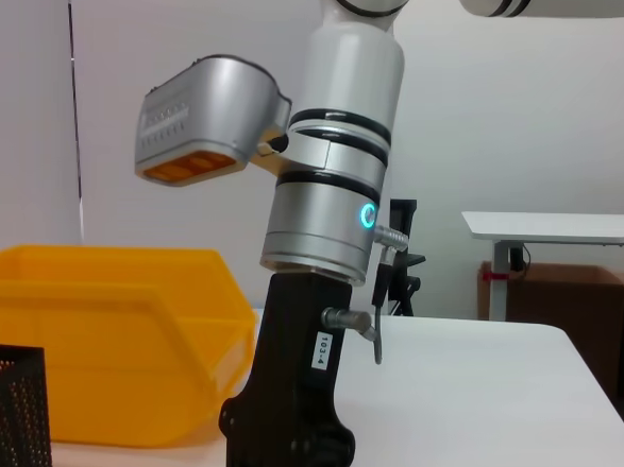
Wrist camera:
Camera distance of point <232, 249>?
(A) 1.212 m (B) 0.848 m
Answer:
B
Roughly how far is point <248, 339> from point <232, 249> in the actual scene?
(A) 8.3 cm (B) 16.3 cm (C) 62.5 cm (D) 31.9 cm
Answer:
D
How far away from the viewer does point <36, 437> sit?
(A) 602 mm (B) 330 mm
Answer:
B
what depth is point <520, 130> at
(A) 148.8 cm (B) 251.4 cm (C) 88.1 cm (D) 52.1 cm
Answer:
B
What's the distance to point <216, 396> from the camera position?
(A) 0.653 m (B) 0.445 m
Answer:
B
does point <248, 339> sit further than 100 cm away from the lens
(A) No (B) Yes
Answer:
A
